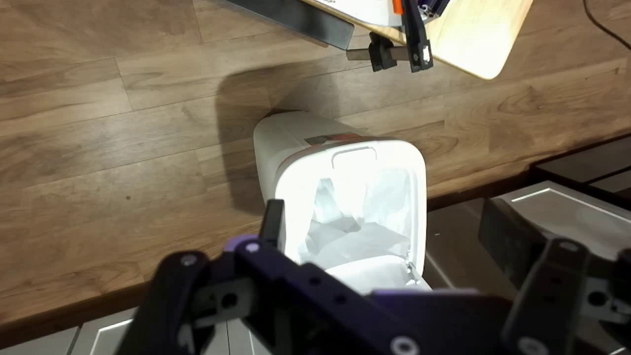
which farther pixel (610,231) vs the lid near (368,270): pixel (610,231)
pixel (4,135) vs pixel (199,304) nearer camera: pixel (199,304)
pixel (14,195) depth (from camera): 105.1 centimeters
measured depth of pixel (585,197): 132.6 centimeters
